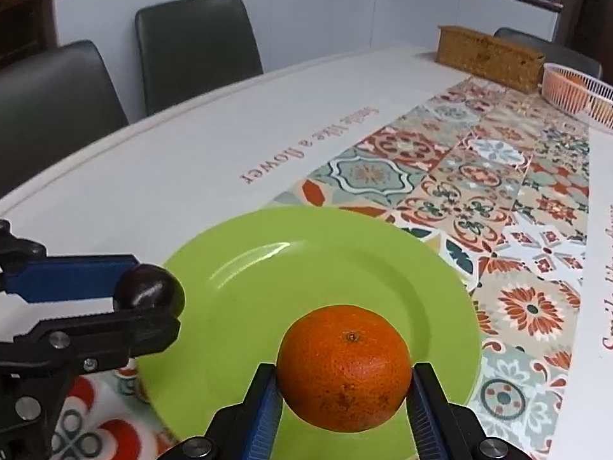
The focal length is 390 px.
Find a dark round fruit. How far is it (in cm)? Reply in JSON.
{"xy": [142, 287], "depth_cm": 13.3}
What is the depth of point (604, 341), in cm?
26.5
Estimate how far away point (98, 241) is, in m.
0.300
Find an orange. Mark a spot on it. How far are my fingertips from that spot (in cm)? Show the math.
Where the fingertips would meet: at (348, 375), depth ≈ 12.9 cm
Orange: at (344, 364), depth ≈ 10.4 cm
Ahead = object depth - fingertip depth = 10.4 - 12.9 = -2.5 cm
Right of the fingertips ≈ -0.1 cm
Down from the fingertips ≈ -1.0 cm
Total distance = sqrt(ahead^2 + right^2 + down^2) = sqrt((-2.5)^2 + (-0.1)^2 + (-1.0)^2) = 2.7 cm
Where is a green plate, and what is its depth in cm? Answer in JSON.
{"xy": [255, 273], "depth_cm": 27.9}
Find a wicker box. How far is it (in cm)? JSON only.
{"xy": [471, 51], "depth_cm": 78.8}
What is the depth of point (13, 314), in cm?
23.1
